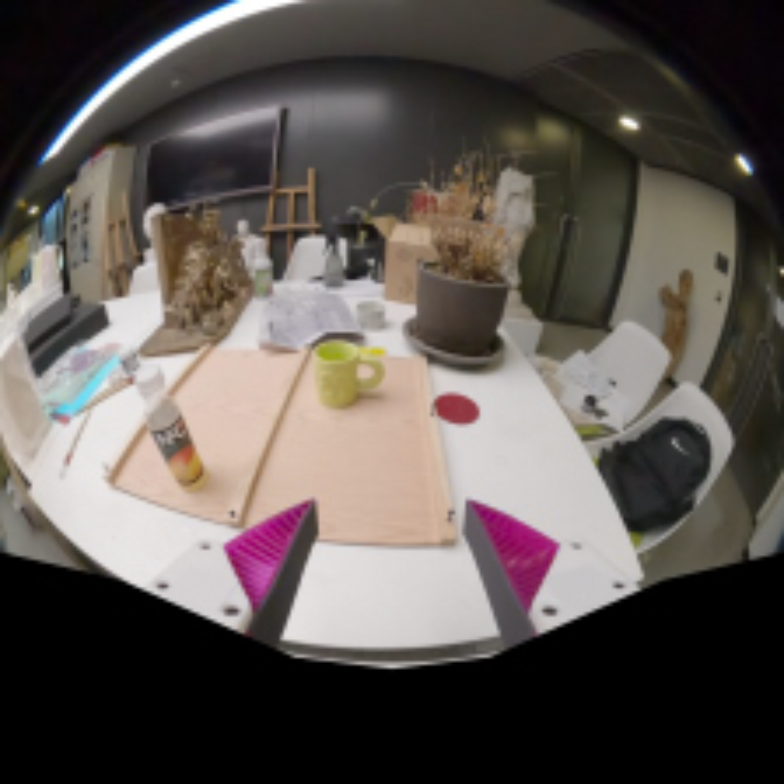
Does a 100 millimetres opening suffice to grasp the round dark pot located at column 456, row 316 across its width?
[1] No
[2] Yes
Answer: 1
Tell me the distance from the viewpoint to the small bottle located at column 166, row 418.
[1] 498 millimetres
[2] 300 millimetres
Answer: 2
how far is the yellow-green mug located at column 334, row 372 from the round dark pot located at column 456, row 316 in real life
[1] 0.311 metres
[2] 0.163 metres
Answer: 1
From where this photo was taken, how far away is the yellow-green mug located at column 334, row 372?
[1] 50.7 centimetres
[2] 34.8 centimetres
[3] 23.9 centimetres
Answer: 1
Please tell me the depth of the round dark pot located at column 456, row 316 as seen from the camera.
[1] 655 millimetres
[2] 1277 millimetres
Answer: 1
